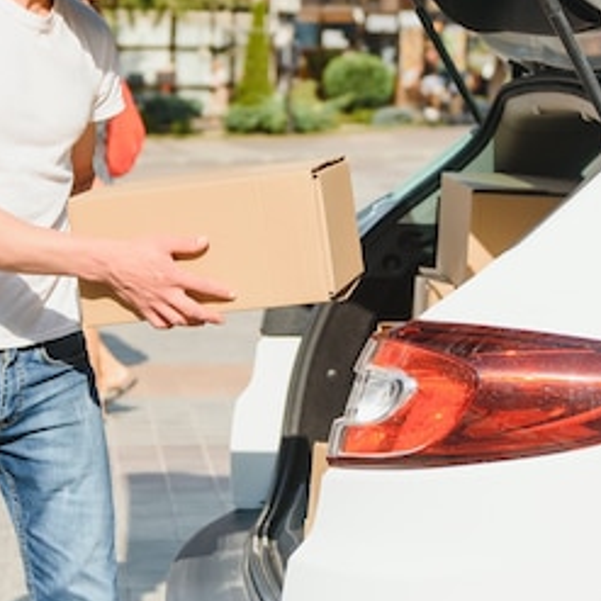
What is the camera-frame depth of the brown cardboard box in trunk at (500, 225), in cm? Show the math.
Edges: (441, 187), (575, 187)
Actual size across the line of sight: about 28.6 cm
Size in the image = 575 - 441 = 134 px
Focal length: about 1830 px
Depth = focal length * actual size / size in the image = 1830 * 28.6 / 134 = 390.6 cm
